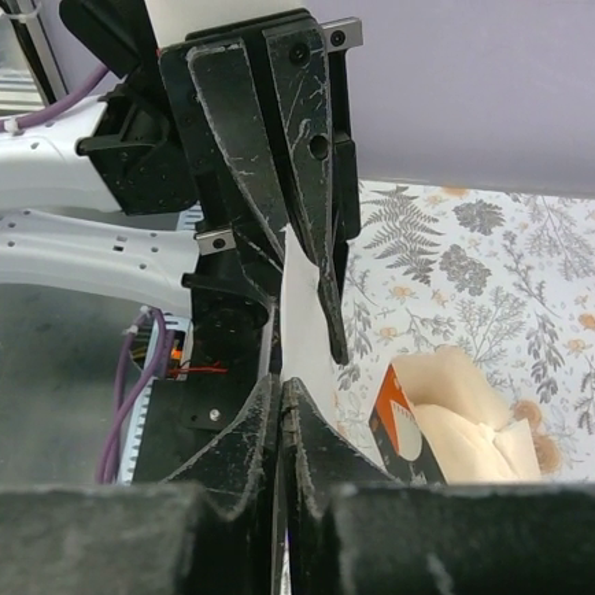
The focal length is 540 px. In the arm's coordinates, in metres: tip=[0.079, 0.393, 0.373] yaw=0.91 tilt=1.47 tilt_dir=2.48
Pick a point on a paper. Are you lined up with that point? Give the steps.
Paper: at (306, 348)
Where the gripper would land if lowered straight down: (273, 582)
Error right in the picture ≈ 0.009 m
Error up in the picture ≈ 0.027 m
Picture right, in the arm's axes = (cos(yaw), sin(yaw)) = (cos(0.91), sin(0.91)) = (0.614, 0.790)
Picture up, in the arm's axes = (-sin(yaw), cos(yaw)) = (-0.790, 0.614)
Move = error right × picture right + error up × picture up = 0.009 × (0.614, 0.790) + 0.027 × (-0.790, 0.614) = (-0.016, 0.024) m
Goal = tip + move = (0.079, 0.393) + (-0.016, 0.024) = (0.063, 0.417) m
Length of the move = √((-0.016)² + 0.024²) = 0.029 m
Lined up (within 0.02 m)? 0.029 ≥ 0.02, so no
